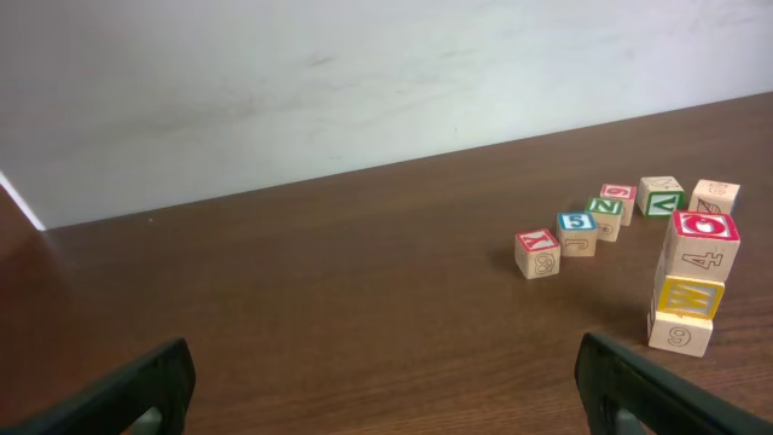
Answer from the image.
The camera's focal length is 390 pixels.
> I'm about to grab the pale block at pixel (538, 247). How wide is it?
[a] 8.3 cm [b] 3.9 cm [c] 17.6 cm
b
